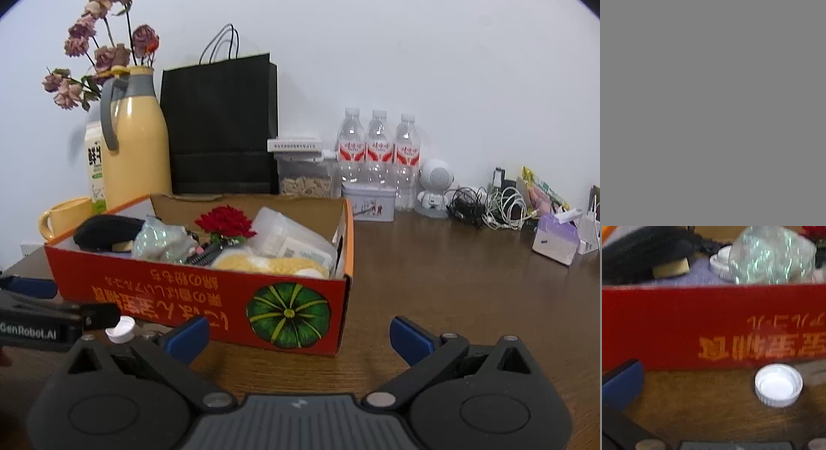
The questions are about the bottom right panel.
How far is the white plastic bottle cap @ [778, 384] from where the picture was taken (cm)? 18.0 cm, roughly.
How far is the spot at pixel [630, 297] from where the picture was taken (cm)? 15.9 cm, roughly.
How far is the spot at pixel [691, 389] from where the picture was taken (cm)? 19.3 cm, roughly.
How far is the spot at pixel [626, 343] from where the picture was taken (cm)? 18.4 cm, roughly.
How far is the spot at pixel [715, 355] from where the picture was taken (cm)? 19.1 cm, roughly.
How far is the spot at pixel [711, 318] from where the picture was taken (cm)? 16.9 cm, roughly.
